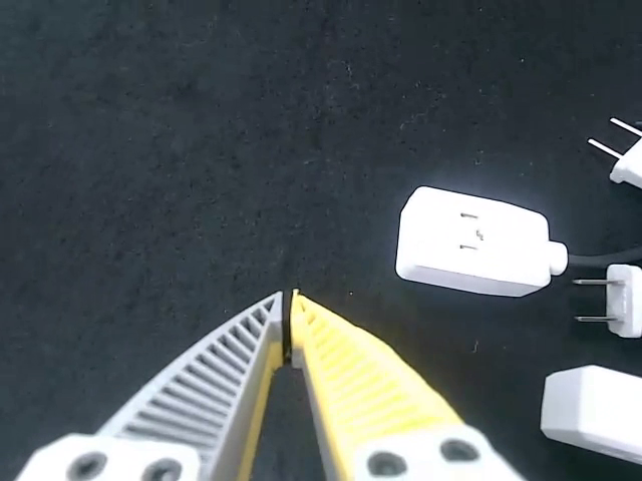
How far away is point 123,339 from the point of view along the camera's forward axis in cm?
16.3

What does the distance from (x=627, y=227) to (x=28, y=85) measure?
26.0 cm

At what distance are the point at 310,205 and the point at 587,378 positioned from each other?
10.8 cm

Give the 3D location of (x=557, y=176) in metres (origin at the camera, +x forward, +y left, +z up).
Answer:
(0.182, -0.098, 0.023)

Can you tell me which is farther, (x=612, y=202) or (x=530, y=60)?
(x=530, y=60)

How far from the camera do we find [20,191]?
188mm

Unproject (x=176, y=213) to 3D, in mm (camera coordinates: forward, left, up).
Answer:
(182, 53, 8)

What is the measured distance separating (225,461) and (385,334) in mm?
92

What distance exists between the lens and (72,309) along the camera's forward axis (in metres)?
0.168

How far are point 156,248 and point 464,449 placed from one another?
0.136 meters

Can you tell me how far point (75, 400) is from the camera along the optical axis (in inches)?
6.14

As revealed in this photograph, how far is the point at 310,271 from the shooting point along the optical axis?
0.560 feet

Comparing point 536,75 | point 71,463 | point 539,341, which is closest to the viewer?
point 71,463

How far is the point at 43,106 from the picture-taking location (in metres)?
0.204

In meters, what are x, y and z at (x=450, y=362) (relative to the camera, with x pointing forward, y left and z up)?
(0.156, -0.048, -0.044)

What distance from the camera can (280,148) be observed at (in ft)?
0.628

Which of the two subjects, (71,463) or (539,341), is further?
(539,341)

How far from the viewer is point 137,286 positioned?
171 millimetres

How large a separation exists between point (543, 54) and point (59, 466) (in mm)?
229

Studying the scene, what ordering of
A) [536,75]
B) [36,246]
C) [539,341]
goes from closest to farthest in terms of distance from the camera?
[539,341], [36,246], [536,75]

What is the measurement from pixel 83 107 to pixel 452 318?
17.8cm

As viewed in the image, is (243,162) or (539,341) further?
(243,162)

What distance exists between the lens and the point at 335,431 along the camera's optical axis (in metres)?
0.084
